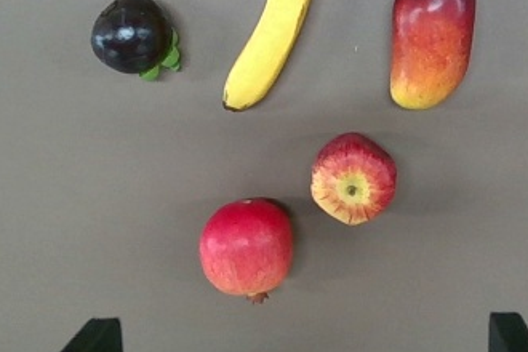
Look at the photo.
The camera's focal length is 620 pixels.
- If every pixel's y is replaced by the image height minus y, which side of the pomegranate does the fruit seen at column 434, row 4 land on, right or left?
- right
- From the camera's view, which side of the fruit seen at column 434, row 4 should you push, left or right, to slide it away from the pomegranate?
- left
